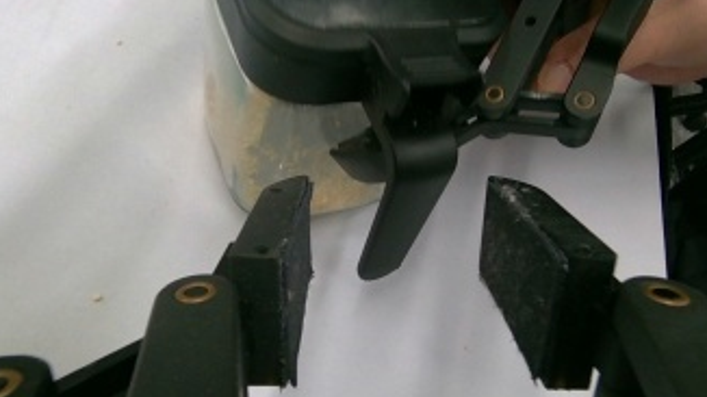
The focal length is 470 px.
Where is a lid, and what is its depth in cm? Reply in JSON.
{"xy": [311, 1], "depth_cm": 11.2}
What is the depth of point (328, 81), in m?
0.115
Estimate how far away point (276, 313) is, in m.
0.076
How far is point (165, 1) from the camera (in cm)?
21.9
